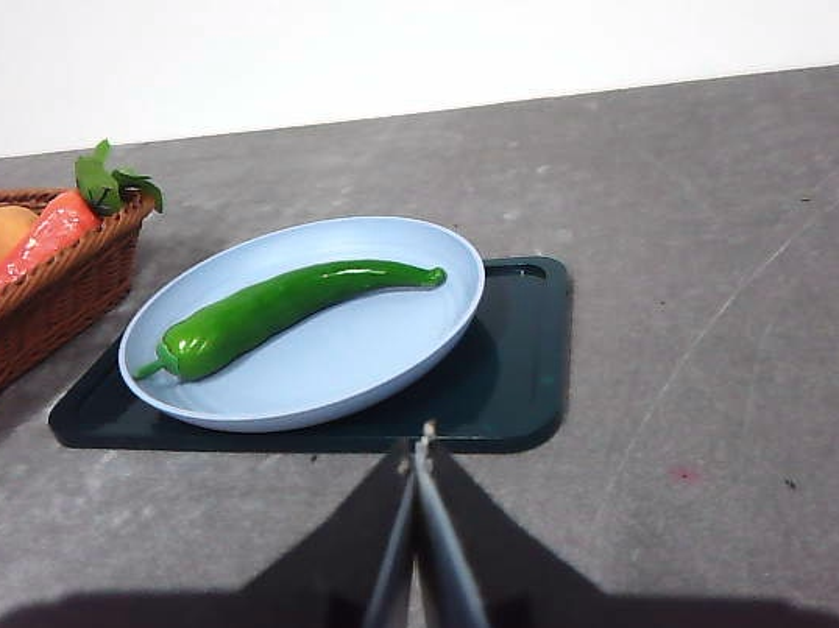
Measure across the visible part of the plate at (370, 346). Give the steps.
Real size ≈ 18.9 cm
Edge pixels: (124, 380), (482, 270)
Apparent size = sqrt((482 - 124)^2 + (380 - 270)^2) = 375 px
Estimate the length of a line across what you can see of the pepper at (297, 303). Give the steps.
Real size ≈ 14.5 cm
Edge pixels: (157, 358), (401, 263)
Apparent size = sqrt((401 - 157)^2 + (358 - 263)^2) = 262 px
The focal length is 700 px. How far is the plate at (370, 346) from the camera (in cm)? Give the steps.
Distance = focal length * real size / apparent size = 700 * 18.9 / 375 = 35.3 cm
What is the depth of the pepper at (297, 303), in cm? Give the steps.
Distance = focal length * real size / apparent size = 700 * 14.5 / 262 = 38.7 cm
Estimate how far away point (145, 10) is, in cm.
73.5
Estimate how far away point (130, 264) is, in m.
0.483
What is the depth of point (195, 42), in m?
0.744
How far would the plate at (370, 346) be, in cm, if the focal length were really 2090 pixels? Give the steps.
Distance = focal length * real size / apparent size = 2090 * 18.9 / 375 = 105.3 cm
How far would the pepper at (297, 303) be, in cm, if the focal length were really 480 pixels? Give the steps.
Distance = focal length * real size / apparent size = 480 * 14.5 / 262 = 26.6 cm
